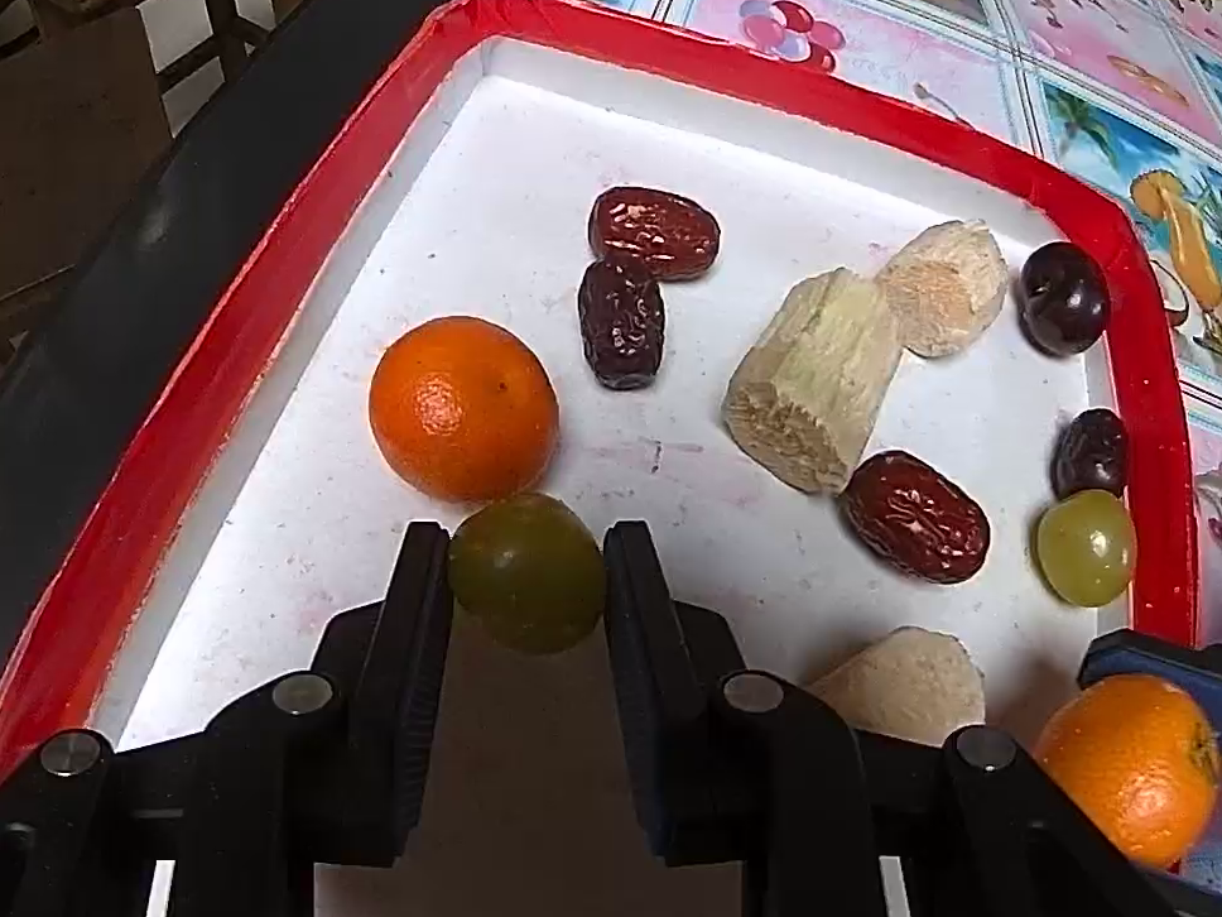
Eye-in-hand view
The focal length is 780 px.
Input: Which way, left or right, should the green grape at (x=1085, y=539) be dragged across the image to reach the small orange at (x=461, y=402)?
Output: Left
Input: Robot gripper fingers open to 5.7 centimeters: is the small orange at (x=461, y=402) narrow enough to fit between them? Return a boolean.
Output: True
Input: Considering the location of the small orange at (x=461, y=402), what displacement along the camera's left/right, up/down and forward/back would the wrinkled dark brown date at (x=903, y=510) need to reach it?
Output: 8.1 centimeters left, 2.1 centimeters up and 0.2 centimeters back
